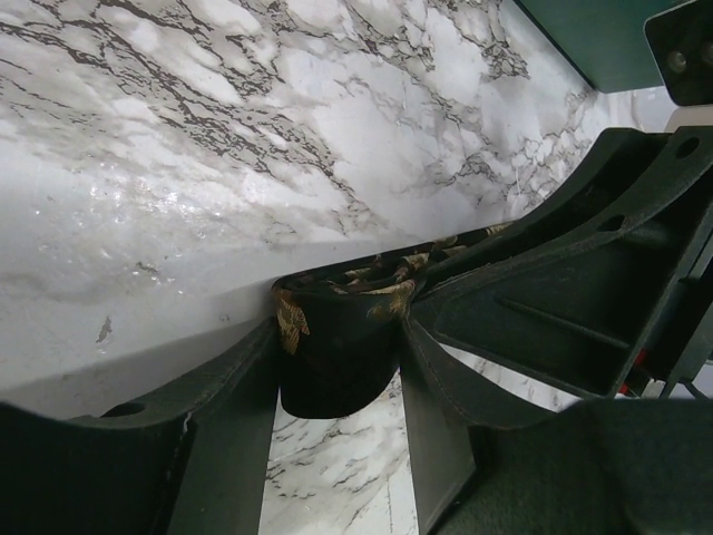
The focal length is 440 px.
(1) Can you tell me the distance from the gripper's fingers to the fabric at <340, 311>? A rough figure will do.
Solution: 2cm.
